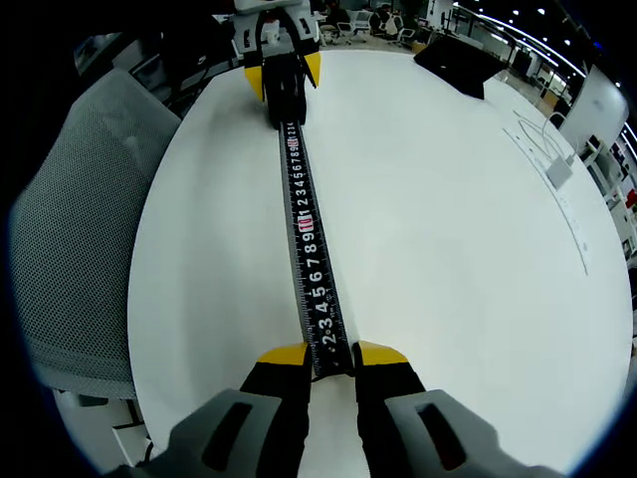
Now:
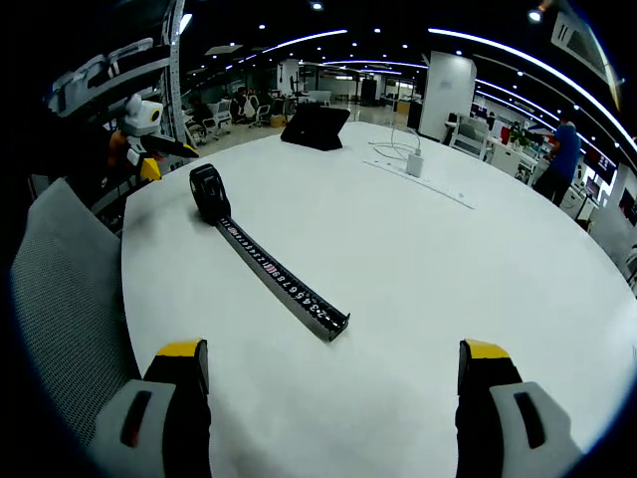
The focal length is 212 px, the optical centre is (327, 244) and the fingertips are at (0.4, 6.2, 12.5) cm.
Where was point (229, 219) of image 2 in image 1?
[297, 126]
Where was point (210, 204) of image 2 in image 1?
[278, 101]
